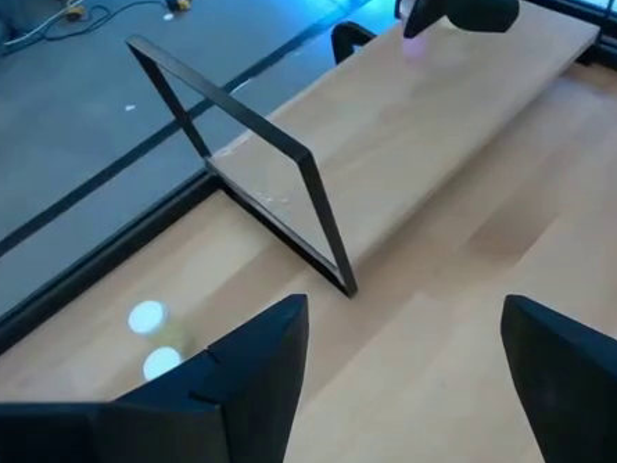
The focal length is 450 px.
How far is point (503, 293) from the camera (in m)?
0.383
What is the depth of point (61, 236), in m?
1.593
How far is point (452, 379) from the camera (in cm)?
34.9
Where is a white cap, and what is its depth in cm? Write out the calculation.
Pixel: (160, 355)
Edge pixels: (143, 369), (178, 352)
Span in the image = sqrt((178 - 143)**2 + (369 - 352)**2) = 39 px
Physical span ~ 2.6 cm
Depth = focal length * physical span / span in the image = 450 * 2.6 / 39 = 30.0 cm
